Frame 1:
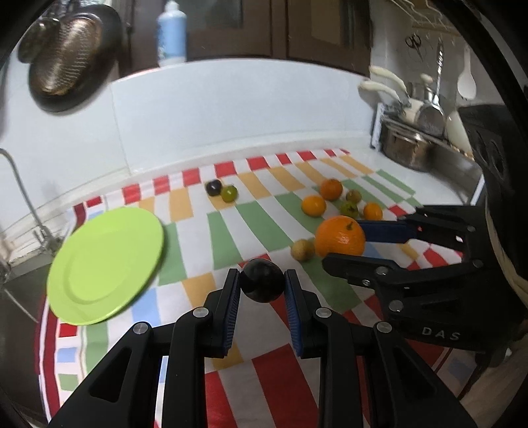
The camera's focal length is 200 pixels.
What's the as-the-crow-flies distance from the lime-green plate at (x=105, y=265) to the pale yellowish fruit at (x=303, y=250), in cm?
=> ~26.7 centimetres
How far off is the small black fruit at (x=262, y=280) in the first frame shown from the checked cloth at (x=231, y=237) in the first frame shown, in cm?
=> ~16.6 centimetres
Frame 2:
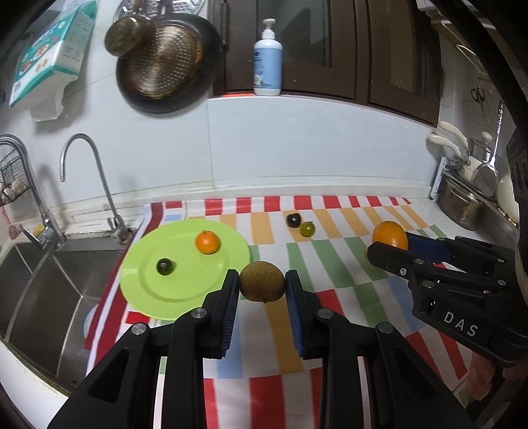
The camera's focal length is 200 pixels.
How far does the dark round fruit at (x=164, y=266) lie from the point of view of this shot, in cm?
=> ~28.3 centimetres
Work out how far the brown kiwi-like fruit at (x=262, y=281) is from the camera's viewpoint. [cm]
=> ~10.7 centimetres
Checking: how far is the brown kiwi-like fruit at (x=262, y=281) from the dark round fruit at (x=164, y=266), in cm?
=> ~23.4 centimetres
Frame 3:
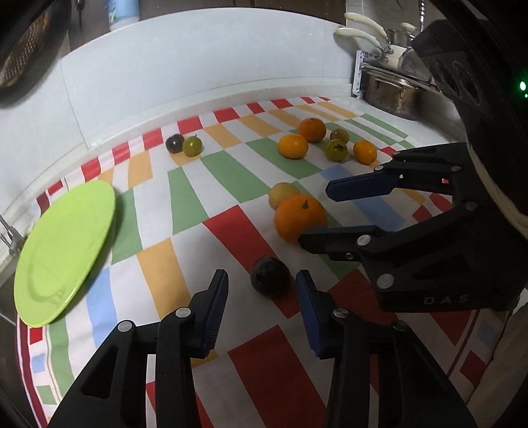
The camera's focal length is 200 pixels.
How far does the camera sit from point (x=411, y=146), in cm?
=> ~28.4 centimetres
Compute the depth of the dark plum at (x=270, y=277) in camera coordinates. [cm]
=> ~12.2 centimetres
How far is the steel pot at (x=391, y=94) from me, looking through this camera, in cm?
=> ~38.4 centimetres
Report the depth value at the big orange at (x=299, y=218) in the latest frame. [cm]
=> ~13.8 centimetres
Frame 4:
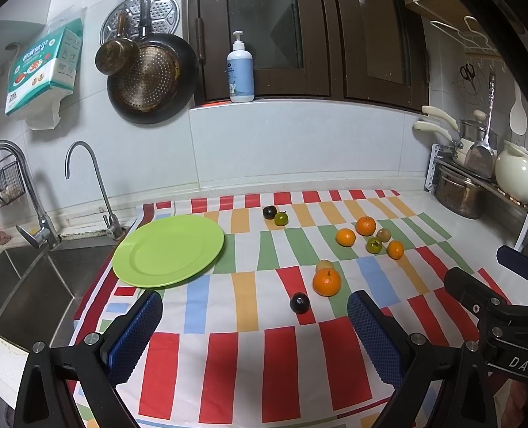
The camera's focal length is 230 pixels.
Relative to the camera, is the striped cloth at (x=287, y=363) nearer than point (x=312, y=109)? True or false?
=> true
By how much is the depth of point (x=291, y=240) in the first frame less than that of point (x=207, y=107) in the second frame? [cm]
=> 8.9 centimetres
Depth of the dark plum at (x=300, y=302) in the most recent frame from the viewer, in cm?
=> ~26.5 centimetres
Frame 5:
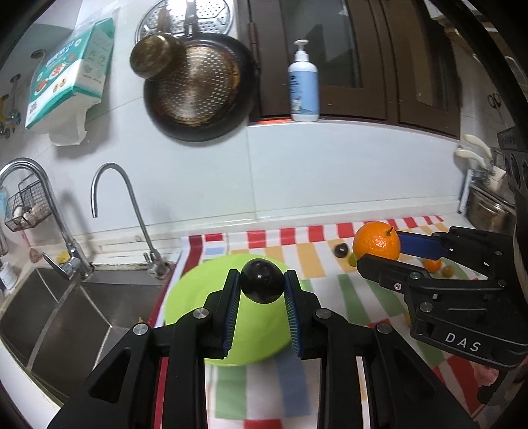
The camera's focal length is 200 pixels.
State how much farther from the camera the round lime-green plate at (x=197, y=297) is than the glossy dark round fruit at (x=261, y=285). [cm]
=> ~20.4 centimetres
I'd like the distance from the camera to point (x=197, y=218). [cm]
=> ~45.2 centimetres
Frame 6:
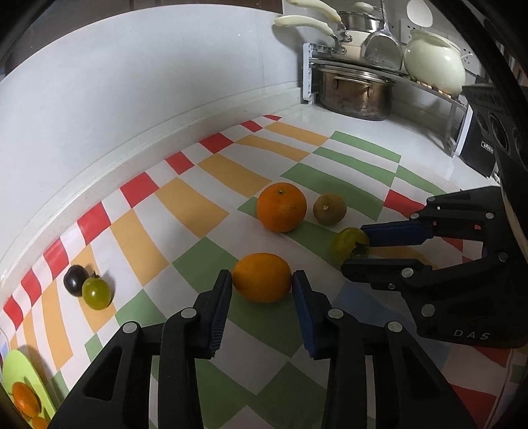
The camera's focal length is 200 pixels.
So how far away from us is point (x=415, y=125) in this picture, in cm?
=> ~39.7 centimetres
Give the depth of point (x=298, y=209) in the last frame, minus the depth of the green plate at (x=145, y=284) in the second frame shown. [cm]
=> -11.5 centimetres
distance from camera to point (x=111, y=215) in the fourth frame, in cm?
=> ~45.4 centimetres
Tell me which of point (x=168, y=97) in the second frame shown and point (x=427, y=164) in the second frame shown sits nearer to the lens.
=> point (x=168, y=97) in the second frame shown
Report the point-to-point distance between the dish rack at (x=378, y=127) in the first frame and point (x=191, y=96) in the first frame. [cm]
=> ~56.5 centimetres
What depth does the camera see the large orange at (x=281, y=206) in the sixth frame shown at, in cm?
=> ~15.2 centimetres
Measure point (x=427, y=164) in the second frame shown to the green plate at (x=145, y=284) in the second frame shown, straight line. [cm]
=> ~82.3 centimetres
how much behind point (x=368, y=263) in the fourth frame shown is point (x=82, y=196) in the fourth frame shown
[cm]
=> ~16.5 centimetres
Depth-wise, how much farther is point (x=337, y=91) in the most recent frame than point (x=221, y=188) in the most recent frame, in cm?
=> ~13.9 centimetres
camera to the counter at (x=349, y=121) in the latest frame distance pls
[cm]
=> ~36.1 centimetres
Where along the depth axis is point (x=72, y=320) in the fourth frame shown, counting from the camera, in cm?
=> ~24.2 centimetres
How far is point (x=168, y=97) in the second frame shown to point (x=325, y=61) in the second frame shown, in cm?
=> ~38.6 centimetres
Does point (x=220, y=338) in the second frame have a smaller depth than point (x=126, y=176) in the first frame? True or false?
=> true
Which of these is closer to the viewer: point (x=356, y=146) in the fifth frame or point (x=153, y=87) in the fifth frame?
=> point (x=153, y=87) in the fifth frame
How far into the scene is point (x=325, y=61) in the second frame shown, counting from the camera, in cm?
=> ~37.3 centimetres
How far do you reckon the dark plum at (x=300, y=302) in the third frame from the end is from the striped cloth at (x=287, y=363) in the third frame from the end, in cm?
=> ~8.2 centimetres
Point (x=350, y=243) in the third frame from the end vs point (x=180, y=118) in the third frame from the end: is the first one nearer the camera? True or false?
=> true
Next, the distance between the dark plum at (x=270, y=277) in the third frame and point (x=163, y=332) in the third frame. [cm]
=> ~7.3 centimetres
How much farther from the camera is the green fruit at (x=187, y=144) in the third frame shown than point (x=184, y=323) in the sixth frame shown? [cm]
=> 18.1 centimetres
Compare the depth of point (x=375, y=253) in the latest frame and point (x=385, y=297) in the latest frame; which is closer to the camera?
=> point (x=385, y=297) in the latest frame
